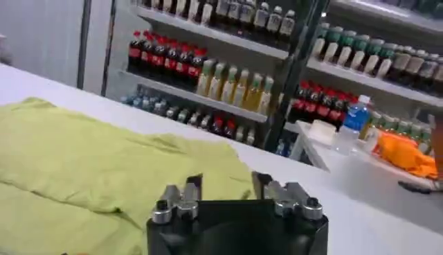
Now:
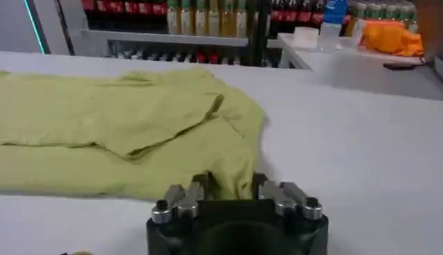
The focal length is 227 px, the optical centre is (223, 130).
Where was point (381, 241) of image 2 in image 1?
out of view
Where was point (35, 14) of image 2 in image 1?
[83, 47]
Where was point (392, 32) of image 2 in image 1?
[406, 149]
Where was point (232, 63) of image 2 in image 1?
[246, 134]
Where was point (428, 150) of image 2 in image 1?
out of view
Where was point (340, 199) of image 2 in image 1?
out of view
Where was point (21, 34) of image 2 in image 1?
[66, 58]
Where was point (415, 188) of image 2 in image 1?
out of view
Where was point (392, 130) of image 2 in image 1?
out of view
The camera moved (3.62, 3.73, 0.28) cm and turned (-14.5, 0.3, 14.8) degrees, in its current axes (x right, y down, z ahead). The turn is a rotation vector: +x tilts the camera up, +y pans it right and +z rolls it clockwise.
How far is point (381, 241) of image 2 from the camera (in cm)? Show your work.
Match in image 1: out of view, so can't triangulate
Depth ≈ 17.5 cm
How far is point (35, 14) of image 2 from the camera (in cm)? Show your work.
Match in image 1: (83, 47)
Lens distortion: small
Without the rotation = (83, 47) rotated by (14.5, -0.3, -14.8) degrees = (39, 20)
Parallax in y = 20 − 14 = 6 px, too small to triangulate
Depth ≈ 166.9 cm
